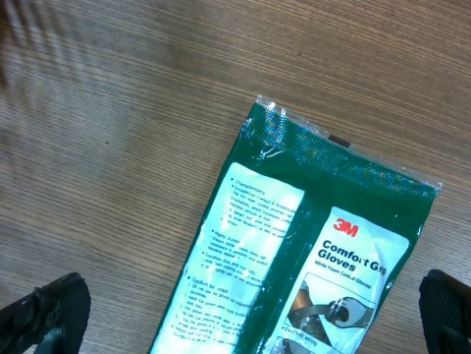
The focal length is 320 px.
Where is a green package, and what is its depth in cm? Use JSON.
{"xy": [316, 212], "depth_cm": 20.8}
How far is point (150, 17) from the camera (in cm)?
21.1
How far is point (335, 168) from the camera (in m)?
0.212
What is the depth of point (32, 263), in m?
0.210
